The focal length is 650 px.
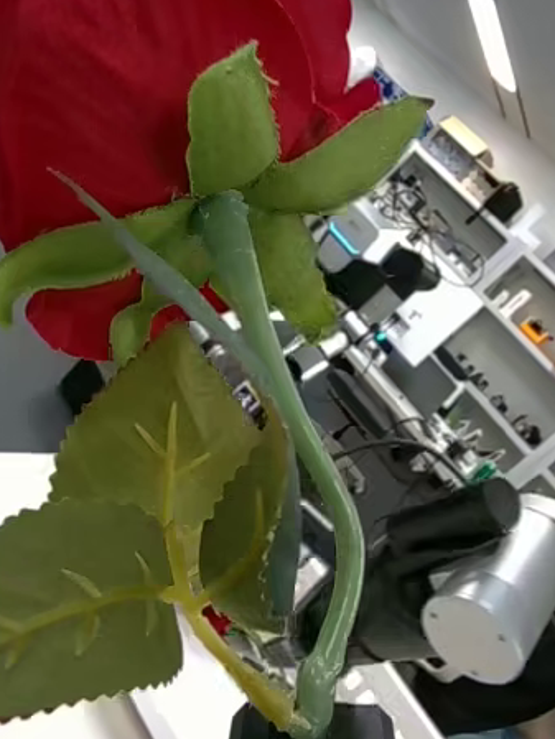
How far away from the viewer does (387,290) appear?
6.854 feet

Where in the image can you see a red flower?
(139, 55)

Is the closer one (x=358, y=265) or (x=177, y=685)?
(x=177, y=685)

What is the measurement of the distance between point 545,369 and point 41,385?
170.08 inches

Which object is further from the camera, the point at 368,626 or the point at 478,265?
the point at 478,265

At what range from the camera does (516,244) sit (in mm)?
5541

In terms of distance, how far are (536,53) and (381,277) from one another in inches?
134.80

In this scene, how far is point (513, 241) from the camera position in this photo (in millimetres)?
5557

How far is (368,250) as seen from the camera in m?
2.063

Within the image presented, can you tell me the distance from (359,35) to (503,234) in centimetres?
238.6

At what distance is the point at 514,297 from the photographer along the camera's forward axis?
5.503 m

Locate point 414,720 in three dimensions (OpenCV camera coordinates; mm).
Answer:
(150, 386, 681)

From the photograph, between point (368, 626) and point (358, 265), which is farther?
point (358, 265)

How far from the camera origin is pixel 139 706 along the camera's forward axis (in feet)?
1.748

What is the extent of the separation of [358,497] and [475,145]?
374.4cm

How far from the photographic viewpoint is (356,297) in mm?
2121

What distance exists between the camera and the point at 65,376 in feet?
7.673

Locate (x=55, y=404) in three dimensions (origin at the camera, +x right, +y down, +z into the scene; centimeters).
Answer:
(-77.0, 12.3, 229.3)
